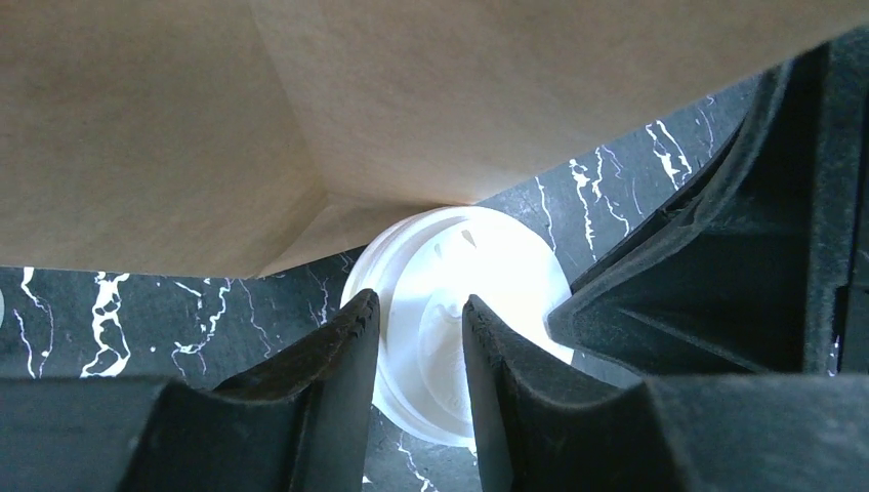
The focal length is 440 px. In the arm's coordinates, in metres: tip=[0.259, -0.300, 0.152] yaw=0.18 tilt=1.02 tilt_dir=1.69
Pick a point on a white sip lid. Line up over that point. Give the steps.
White sip lid: at (457, 251)
Going straight down, the gripper lands at: (418, 303)
Offset right in the picture ≈ 0.015 m
Offset up in the picture ≈ 0.019 m
Picture right, in the arm's axes = (cos(yaw), sin(yaw)) = (cos(0.18), sin(0.18)) = (0.984, 0.179)
Picture up, in the arm's axes = (-sin(yaw), cos(yaw)) = (-0.179, 0.984)
Move = offset right × picture right + offset up × picture up = 0.015 × (0.984, 0.179) + 0.019 × (-0.179, 0.984) = (0.011, 0.021) m
Goal = tip + move = (0.259, -0.300) + (0.011, 0.021) = (0.270, -0.279) m
Length of the move = √(0.011² + 0.021²) = 0.024 m
Already lined up (within 0.02 m)? 0.024 ≥ 0.02, so no
